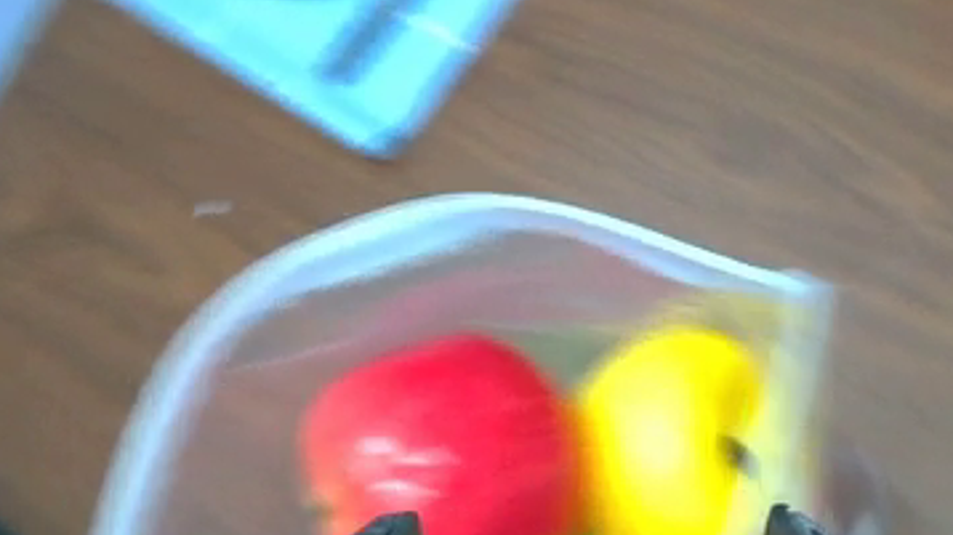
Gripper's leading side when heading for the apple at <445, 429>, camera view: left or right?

left

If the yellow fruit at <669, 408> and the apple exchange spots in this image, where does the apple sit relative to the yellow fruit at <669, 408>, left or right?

right

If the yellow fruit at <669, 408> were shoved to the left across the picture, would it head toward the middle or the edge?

the middle

